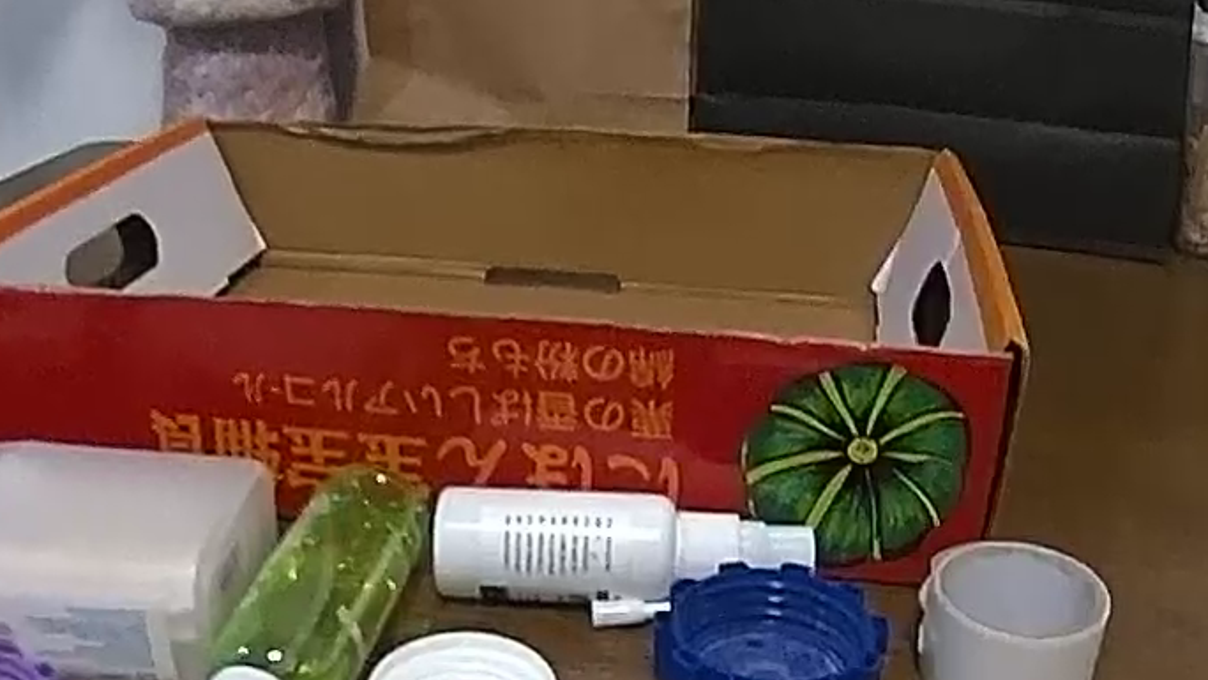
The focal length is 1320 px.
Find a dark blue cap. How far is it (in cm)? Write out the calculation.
Position in the image: (767, 652)
Edges: (653, 636), (887, 654)
Span in pixels = sqrt((887 - 653)**2 + (654 - 636)**2) = 235 px
Physical span ~ 5.4 cm
Depth = focal length * physical span / span in pixels = 1320 * 5.4 / 235 = 30.3 cm
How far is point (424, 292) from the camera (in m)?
0.56
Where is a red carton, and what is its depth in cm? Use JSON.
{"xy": [445, 396], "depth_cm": 35.0}
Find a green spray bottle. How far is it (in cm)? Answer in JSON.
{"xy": [322, 617], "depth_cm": 29.7}
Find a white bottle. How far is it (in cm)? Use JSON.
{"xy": [578, 546], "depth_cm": 32.9}
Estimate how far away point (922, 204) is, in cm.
51.7
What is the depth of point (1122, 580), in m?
0.35
